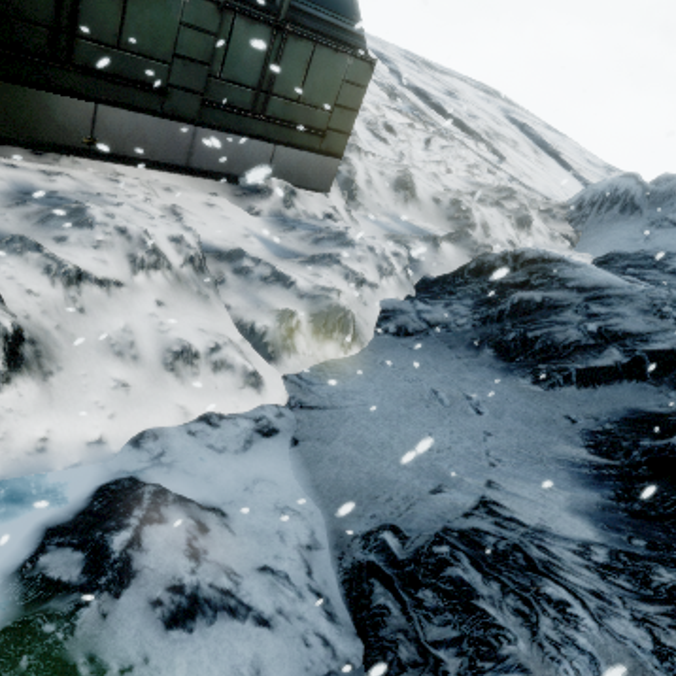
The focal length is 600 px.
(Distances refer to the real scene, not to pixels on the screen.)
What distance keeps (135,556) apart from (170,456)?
68.3 inches

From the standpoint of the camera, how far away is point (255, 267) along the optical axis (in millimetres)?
8850

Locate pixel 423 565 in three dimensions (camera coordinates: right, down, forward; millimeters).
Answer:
(709, 1918, 4971)

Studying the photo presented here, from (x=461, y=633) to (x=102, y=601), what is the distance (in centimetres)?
255

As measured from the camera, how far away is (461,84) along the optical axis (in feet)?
166

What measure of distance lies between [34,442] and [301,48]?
8882 millimetres

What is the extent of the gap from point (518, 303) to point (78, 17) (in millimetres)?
7789

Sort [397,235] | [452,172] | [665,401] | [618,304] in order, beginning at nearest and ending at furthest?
1. [665,401]
2. [618,304]
3. [397,235]
4. [452,172]

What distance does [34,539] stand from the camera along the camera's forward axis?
4.26 metres

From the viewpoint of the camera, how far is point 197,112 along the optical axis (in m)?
10.6

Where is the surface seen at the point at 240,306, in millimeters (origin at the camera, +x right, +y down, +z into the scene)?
(-1368, -395, 8353)

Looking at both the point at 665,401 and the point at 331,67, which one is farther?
the point at 331,67

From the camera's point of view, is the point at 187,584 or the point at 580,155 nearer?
the point at 187,584

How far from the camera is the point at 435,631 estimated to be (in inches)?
172

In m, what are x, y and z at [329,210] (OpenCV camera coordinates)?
(-0.26, -2.54, 13.07)

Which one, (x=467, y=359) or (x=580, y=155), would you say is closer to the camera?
(x=467, y=359)

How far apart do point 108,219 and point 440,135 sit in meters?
23.3

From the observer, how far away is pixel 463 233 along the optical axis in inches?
574

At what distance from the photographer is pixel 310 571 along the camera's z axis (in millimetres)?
4997

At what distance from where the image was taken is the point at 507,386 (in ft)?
28.5

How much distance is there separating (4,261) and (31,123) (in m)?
3.90

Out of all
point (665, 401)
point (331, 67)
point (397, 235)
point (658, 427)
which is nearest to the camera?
point (658, 427)

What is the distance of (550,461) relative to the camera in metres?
7.09
